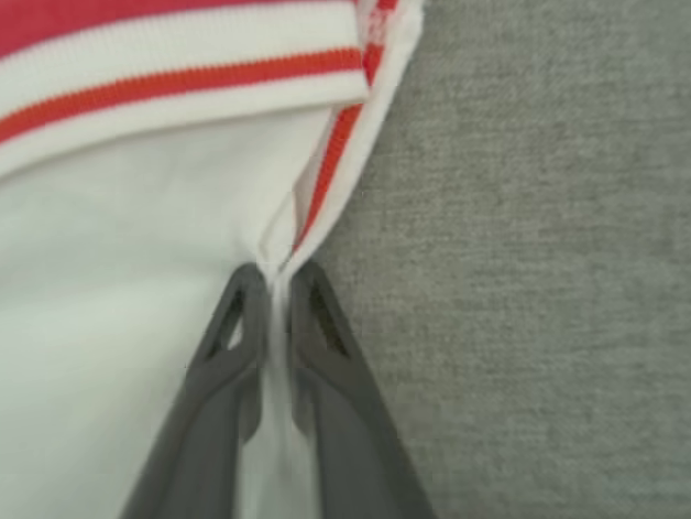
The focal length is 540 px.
From the lens, the spot at (327,230) is about ninety-three millimetres away.
From the lens, the spot at (344,120) is about ninety-one millimetres away.
In this image, the depth of the spot at (352,159) is roughly ninety-one millimetres.
